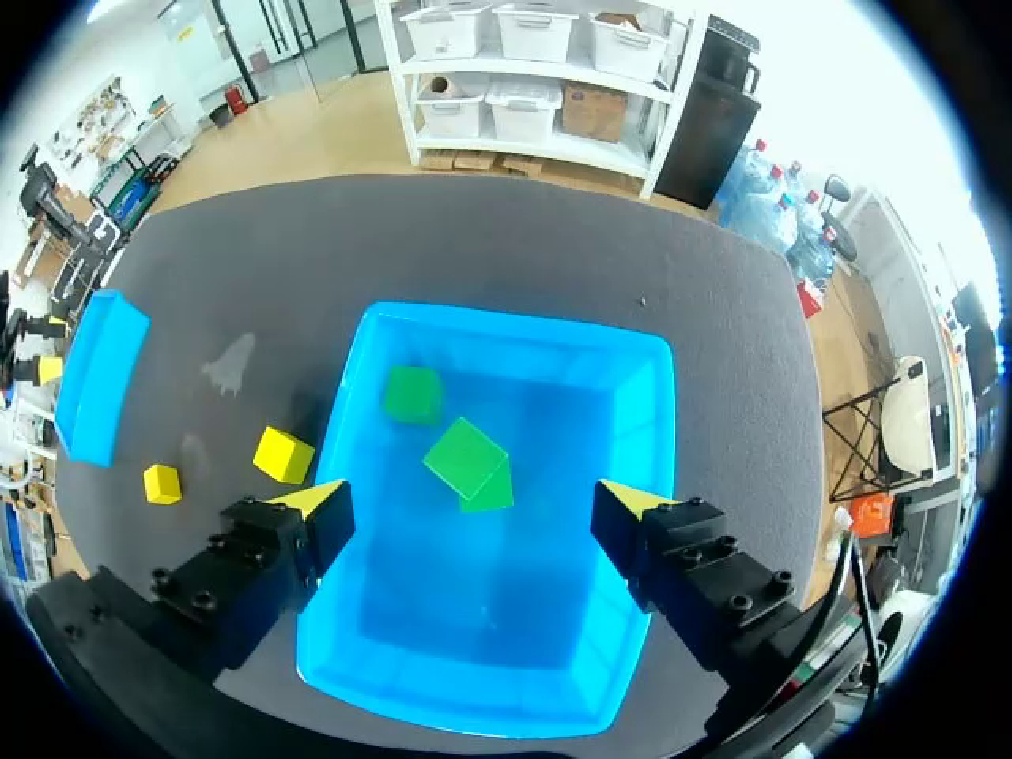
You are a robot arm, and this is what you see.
If objects are stored in an array ordered by image column, with index 0 at the left, which gets index 0: the yellow cube at (282, 457) or the green cube at (465, 459)?
[A] the green cube
[B] the yellow cube
Answer: B
If the green cube at (465, 459) were nudged slightly leftward in the image, would it get farther sideways from the yellow cube at (282, 457)?
[A] yes
[B] no
Answer: B
